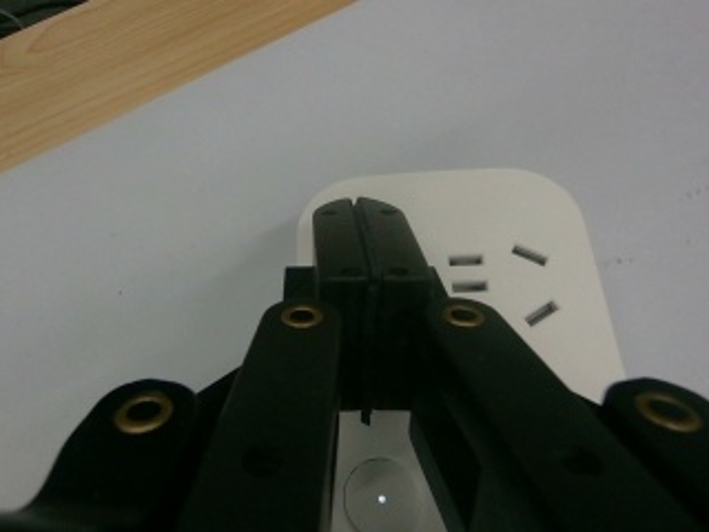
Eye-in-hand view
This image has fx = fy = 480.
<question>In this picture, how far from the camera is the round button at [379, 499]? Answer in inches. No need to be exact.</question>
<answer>About 3 inches.</answer>
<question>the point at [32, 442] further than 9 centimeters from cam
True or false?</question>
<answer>True.</answer>
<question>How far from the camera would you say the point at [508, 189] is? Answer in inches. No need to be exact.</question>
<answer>About 5 inches.</answer>
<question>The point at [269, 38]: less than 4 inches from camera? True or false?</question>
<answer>False.</answer>
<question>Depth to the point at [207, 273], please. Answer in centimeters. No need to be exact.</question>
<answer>About 15 centimeters.</answer>
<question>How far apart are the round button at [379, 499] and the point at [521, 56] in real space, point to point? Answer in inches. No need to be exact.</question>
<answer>About 6 inches.</answer>
